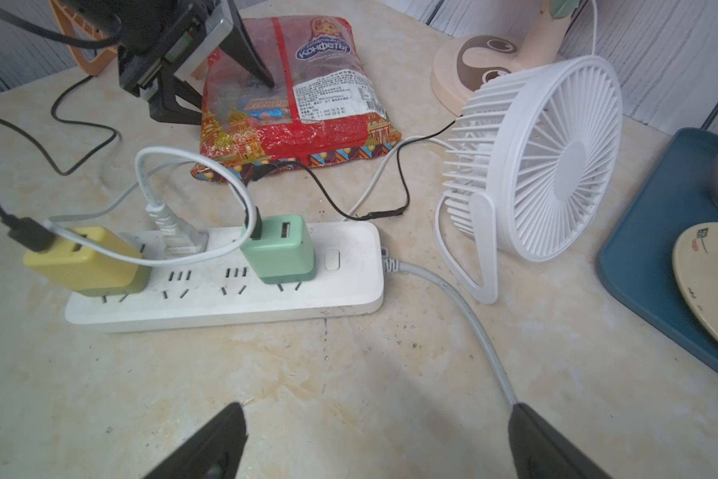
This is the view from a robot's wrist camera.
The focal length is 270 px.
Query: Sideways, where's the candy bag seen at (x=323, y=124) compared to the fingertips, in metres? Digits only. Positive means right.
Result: -0.057
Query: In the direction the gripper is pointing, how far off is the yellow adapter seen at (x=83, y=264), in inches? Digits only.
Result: 3.0
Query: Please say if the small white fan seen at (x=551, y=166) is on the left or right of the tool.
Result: right
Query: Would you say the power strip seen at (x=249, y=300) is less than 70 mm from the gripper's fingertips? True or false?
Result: False
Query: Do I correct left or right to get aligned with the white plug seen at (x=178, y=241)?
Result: left
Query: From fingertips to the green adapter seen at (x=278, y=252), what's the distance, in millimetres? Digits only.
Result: 109
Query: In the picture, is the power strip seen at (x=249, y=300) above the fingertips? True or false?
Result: True
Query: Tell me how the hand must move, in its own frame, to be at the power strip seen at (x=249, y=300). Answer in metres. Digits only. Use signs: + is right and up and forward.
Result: [-0.094, -0.027, 0.093]
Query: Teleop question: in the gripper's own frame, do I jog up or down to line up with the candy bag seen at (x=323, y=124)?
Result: up
